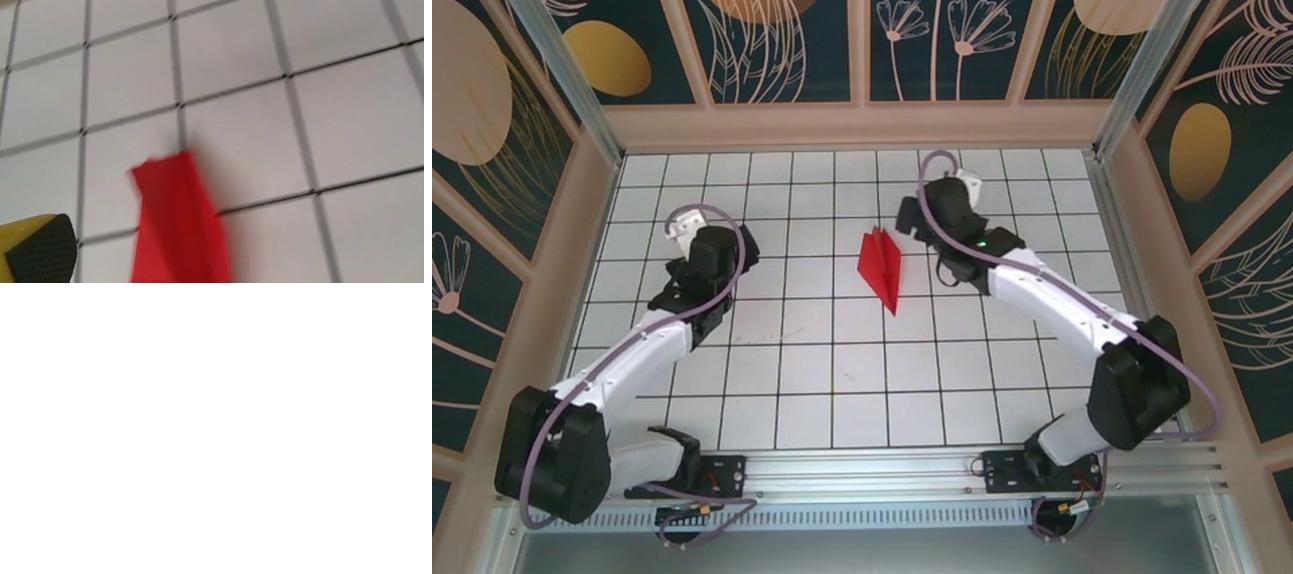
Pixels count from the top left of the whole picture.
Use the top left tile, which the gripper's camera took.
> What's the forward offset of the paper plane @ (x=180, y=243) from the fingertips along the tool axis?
5.1 inches forward.
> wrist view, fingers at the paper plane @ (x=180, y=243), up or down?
I'd say down.
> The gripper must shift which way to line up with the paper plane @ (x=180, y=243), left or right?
Left, judging by the image.
